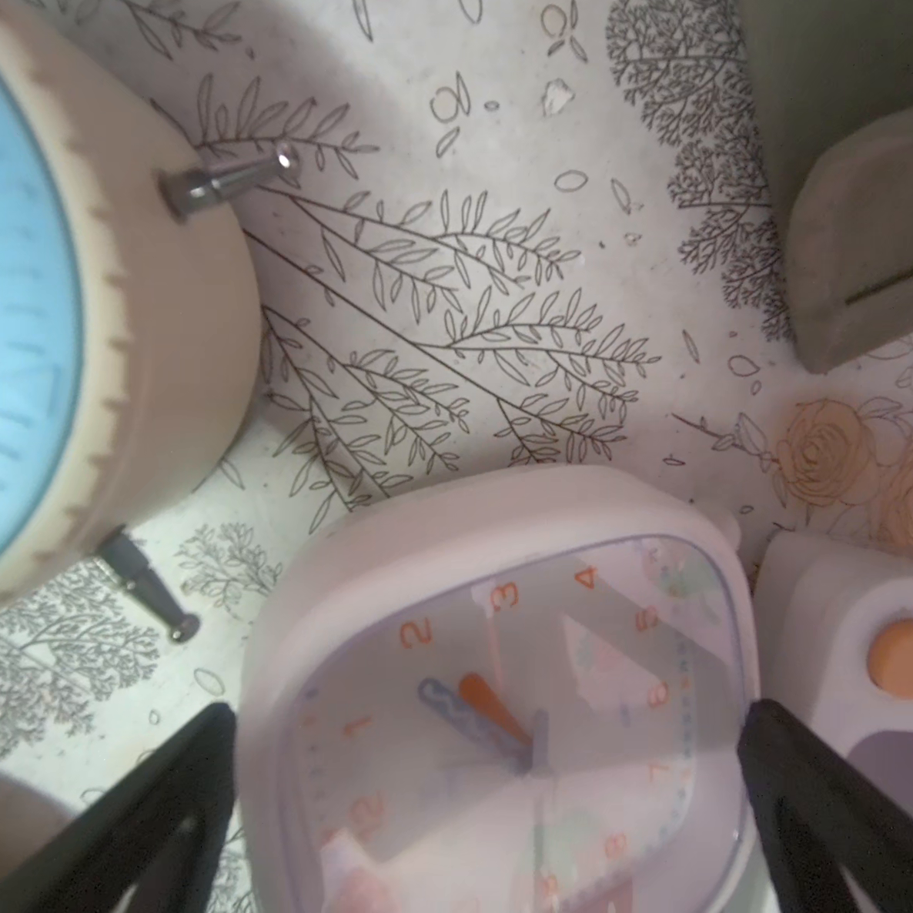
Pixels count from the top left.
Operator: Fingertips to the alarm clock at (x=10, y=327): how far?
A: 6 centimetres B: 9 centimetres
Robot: B
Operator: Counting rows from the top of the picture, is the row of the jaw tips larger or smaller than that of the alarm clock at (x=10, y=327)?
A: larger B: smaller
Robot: A
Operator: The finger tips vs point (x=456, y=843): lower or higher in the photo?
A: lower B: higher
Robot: B
